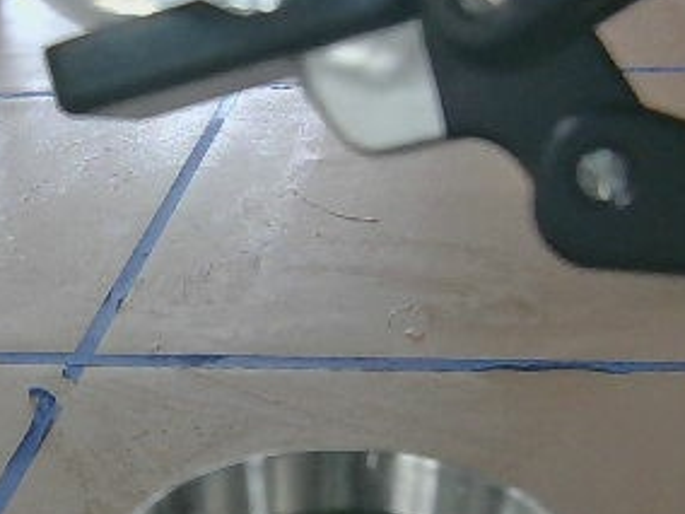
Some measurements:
### What's the depth of point 170,25 in this frame?
About 11.9 cm

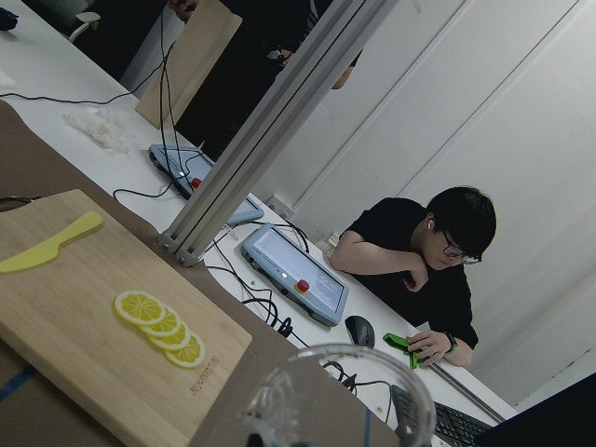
### What's the depth of point 205,374 in this frame?
About 50.1 cm

